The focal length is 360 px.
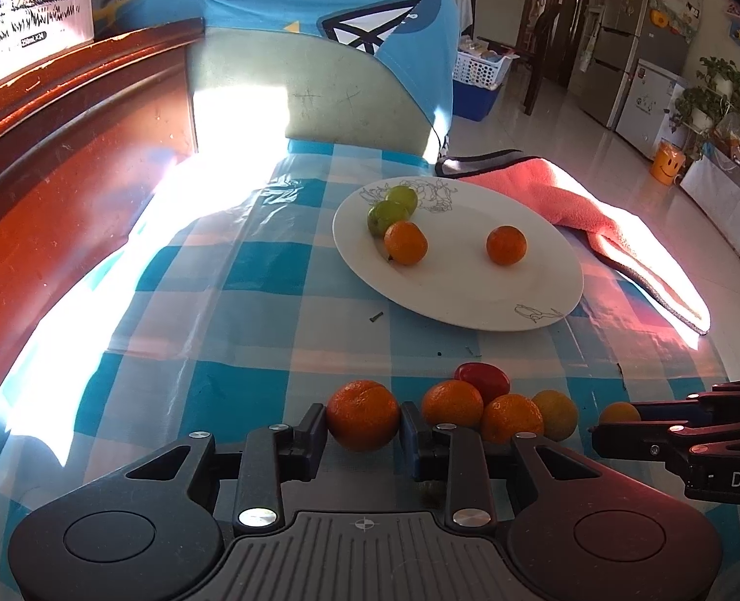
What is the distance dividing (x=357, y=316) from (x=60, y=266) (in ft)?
0.740

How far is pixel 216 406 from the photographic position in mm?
176

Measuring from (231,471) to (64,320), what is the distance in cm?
20.9

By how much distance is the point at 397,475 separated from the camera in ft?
0.530

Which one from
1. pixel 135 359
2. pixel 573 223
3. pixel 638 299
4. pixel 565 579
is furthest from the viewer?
pixel 573 223

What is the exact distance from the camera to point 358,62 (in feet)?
1.137

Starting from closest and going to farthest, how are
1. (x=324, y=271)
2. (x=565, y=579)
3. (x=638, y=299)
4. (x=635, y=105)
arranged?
(x=565, y=579)
(x=324, y=271)
(x=638, y=299)
(x=635, y=105)

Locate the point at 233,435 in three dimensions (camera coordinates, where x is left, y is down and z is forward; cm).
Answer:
(6.9, 6.8, 16.7)

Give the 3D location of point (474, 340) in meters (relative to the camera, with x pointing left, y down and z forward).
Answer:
(-0.066, 0.025, 0.223)

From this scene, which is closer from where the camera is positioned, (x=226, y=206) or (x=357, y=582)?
(x=357, y=582)

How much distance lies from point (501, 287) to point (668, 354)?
17.2 cm

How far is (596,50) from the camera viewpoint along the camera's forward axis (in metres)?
2.241

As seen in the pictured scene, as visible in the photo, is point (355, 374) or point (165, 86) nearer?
point (355, 374)

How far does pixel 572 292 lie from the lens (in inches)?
9.67

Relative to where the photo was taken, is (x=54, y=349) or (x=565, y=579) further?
(x=54, y=349)

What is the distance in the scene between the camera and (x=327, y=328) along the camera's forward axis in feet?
0.722

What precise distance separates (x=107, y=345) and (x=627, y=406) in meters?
0.316

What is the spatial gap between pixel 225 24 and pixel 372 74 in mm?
186

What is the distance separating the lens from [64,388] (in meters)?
0.166

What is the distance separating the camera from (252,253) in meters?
0.263

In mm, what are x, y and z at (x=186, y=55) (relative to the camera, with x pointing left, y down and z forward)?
(214, -294, 319)

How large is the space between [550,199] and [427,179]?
134 mm

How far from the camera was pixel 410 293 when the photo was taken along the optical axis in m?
0.231
